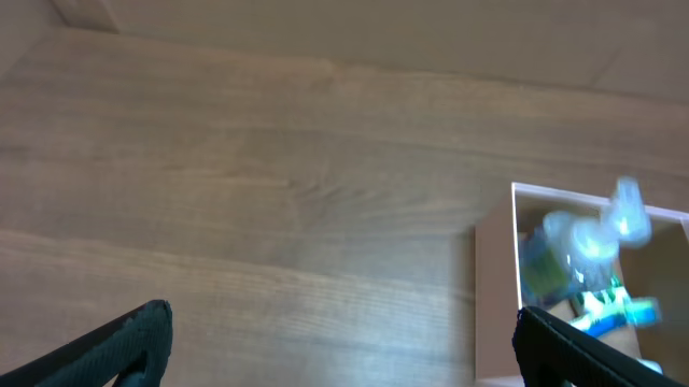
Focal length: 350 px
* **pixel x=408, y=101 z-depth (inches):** 21.9
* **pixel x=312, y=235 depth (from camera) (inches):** 17.1
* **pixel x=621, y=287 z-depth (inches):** 15.4
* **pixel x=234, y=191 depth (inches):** 18.1
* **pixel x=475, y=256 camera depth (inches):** 16.9
